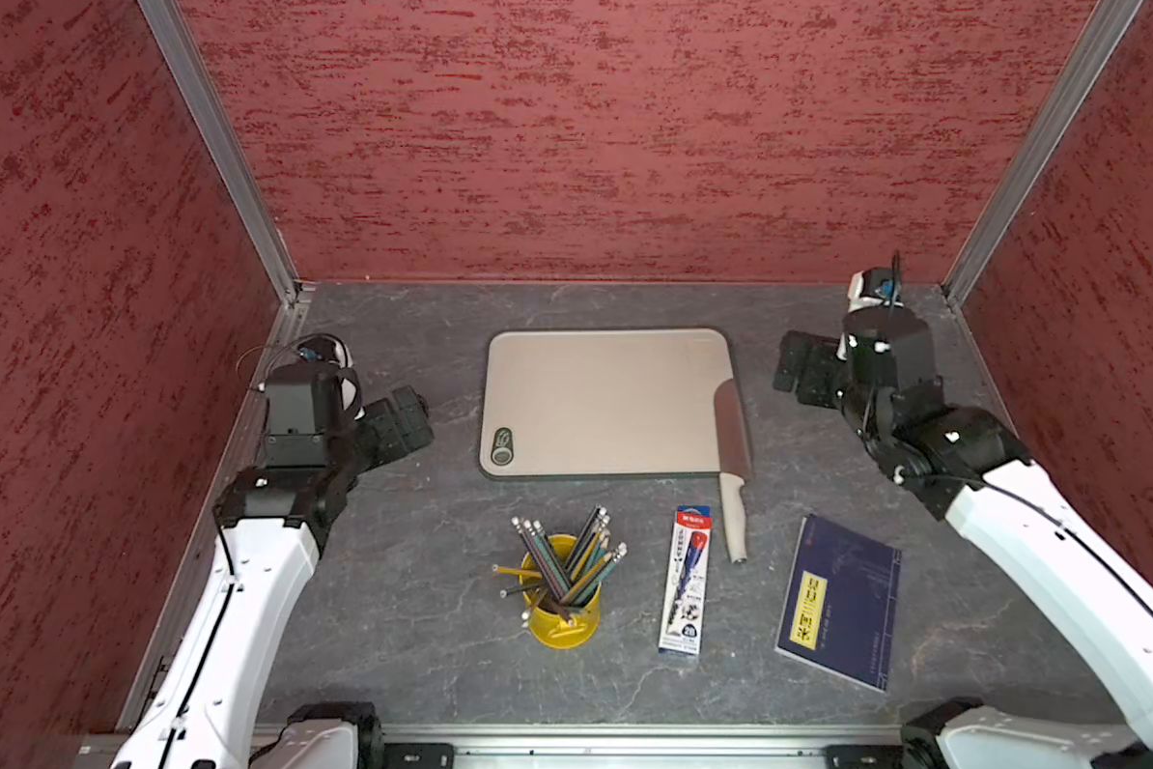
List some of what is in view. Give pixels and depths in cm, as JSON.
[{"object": "yellow pencil cup", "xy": [549, 625], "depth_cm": 78.3}, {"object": "dark blue notebook", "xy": [838, 613], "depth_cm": 87.0}, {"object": "red blue pencil box", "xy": [688, 554], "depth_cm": 90.6}, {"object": "pencils bunch in cup", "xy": [562, 589], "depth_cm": 81.6}]
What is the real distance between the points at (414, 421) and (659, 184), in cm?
57.9
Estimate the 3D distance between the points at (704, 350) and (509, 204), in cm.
39.7
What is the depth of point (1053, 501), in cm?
49.4
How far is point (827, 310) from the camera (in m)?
1.208
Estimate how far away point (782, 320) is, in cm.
118.9
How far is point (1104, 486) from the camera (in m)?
0.927
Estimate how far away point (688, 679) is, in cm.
82.9
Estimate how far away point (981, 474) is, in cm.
51.0
